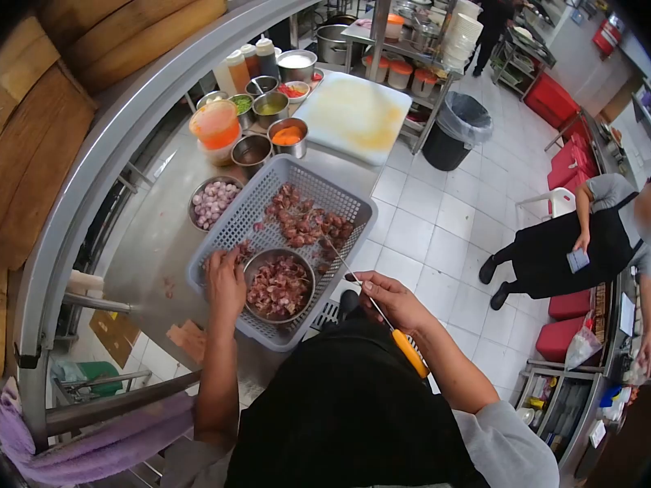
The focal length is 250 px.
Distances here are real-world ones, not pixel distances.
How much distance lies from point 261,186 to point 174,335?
468 millimetres

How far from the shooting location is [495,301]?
1.36 meters

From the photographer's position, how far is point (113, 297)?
1.883 feet

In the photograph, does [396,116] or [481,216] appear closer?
[396,116]

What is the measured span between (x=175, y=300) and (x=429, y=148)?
174.4cm

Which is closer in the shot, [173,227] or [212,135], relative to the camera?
[212,135]

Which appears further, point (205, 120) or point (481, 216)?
point (481, 216)

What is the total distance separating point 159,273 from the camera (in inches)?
24.01

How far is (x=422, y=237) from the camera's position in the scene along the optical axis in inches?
59.97

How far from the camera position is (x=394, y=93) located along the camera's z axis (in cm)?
77.0

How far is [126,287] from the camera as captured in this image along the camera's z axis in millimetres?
583

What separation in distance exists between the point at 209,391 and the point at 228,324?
135 millimetres

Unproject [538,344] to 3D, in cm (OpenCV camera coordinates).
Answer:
(150.9, 67.4, 115.5)

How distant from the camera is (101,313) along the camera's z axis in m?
1.20

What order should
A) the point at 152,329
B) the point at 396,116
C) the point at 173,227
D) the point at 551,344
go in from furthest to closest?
the point at 551,344
the point at 396,116
the point at 173,227
the point at 152,329

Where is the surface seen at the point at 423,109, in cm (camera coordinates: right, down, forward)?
(66.2, -91.5, 141.8)

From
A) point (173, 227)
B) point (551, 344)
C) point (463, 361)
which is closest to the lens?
point (463, 361)

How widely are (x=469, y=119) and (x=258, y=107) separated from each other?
53.27 inches

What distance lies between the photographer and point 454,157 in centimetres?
154.0

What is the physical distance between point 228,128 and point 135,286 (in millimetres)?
545

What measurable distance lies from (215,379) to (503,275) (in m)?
1.82

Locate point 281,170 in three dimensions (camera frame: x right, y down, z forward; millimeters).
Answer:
(-116, -196, 638)

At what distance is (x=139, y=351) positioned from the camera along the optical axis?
119.8cm
